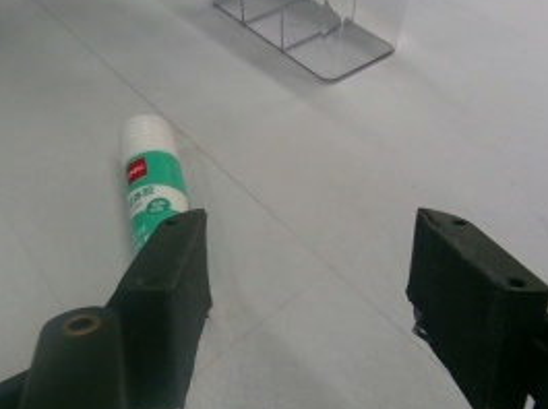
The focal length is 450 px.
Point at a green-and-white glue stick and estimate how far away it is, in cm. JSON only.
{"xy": [149, 160], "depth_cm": 18.8}
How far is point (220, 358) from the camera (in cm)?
16.2
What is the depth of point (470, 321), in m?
0.076
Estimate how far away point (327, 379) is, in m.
0.157
